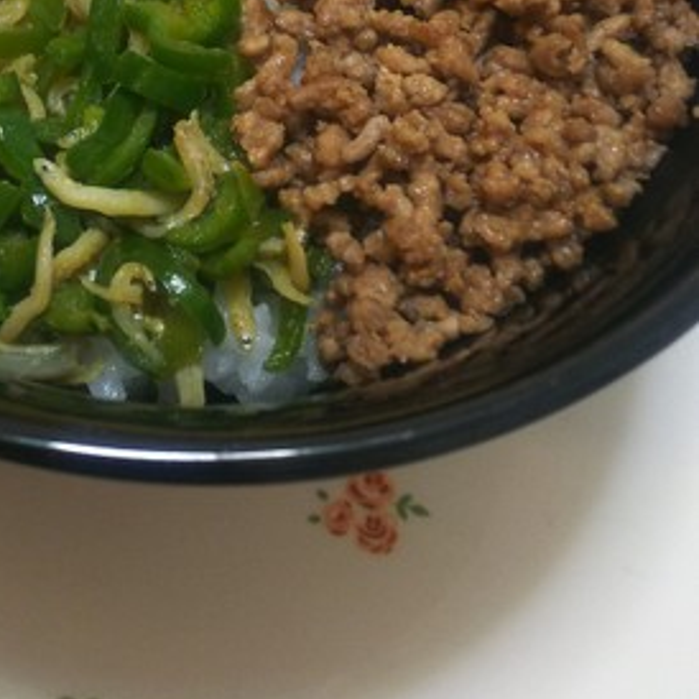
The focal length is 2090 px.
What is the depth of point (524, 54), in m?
0.321
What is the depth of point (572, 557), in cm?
31.4
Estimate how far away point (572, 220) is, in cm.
30.6
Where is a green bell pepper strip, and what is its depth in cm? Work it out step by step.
Pixel: (167, 279)
Endpoints: (113, 241), (223, 322)
Size in pixels = √((223 - 113)² + (322 - 241)²) = 137 px
Real size ≈ 2.0 cm
Depth = focal length · real size / size in pixels = 2090 · 2.0 / 137 = 30.5 cm
